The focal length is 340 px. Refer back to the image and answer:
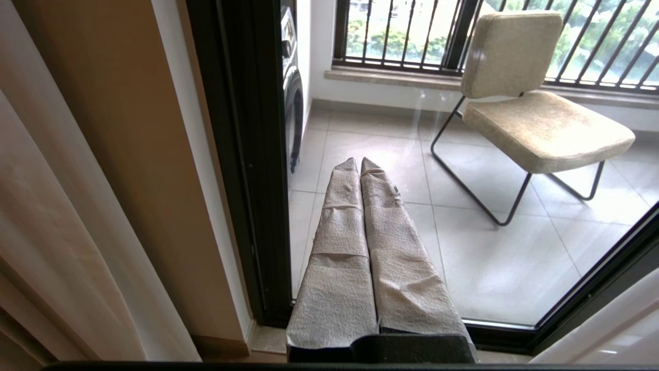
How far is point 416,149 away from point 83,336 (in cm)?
173.6

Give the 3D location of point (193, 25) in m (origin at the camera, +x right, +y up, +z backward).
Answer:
(-0.210, 0.265, -0.499)

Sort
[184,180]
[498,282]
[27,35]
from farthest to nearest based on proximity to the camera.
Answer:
[498,282]
[184,180]
[27,35]

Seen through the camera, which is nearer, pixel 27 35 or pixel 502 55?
pixel 27 35

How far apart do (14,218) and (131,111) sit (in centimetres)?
22.7

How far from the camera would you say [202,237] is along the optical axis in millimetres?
710

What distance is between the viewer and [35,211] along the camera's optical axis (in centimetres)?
49.2

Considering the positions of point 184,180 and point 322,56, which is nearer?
point 184,180

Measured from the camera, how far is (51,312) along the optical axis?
67.7 cm

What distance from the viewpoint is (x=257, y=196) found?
2.656 feet

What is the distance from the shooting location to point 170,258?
77.3cm

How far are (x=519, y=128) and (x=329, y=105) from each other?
3.766ft

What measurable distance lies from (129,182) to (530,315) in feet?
4.727

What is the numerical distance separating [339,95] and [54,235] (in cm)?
184.9

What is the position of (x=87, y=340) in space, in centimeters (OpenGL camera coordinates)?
(-52.4, -29.9, -71.3)

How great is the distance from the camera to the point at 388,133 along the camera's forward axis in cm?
207.0

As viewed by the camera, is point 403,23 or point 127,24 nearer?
point 127,24

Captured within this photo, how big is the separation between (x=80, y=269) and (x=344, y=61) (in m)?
1.867

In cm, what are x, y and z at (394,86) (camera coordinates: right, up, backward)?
(39.3, 70.9, -209.3)

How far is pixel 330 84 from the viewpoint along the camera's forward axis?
210.6 centimetres

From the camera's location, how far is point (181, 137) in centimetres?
53.7

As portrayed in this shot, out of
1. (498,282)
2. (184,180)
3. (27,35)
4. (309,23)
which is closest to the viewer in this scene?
(27,35)

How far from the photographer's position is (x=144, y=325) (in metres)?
0.781
